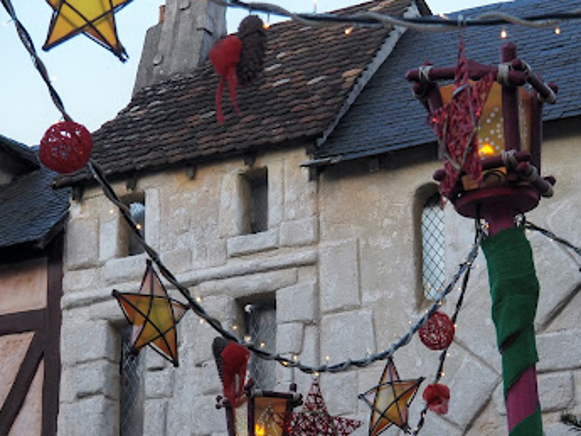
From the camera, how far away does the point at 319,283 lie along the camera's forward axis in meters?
11.2

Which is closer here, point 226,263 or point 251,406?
point 251,406

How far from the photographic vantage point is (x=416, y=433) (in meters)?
9.98

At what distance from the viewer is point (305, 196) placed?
1155 centimetres

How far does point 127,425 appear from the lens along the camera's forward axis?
12.0 meters

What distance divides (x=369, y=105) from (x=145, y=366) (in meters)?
2.73

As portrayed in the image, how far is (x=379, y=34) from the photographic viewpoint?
1296 cm

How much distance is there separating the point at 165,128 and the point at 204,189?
3.26 feet

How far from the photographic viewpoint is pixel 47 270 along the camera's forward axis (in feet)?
40.8

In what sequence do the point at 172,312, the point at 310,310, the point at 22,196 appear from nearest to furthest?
the point at 172,312 < the point at 310,310 < the point at 22,196

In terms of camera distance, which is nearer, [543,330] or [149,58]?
[543,330]

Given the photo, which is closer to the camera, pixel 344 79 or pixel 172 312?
pixel 172 312

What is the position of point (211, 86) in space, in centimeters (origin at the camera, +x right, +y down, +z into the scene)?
(-70, -116, 1339)

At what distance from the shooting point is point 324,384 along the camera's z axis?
36.0 ft

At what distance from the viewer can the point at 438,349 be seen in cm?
966

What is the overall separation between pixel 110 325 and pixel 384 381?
2.64m

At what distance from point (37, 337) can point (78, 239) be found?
856 millimetres

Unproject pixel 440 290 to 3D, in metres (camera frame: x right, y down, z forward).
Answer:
(1.07, 0.52, 10.83)

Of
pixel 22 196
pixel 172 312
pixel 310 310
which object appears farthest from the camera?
pixel 22 196

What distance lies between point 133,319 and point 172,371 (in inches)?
113

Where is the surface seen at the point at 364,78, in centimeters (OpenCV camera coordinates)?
(61, -116, 1252)

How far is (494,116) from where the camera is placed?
274 inches

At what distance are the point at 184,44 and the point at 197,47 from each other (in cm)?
23
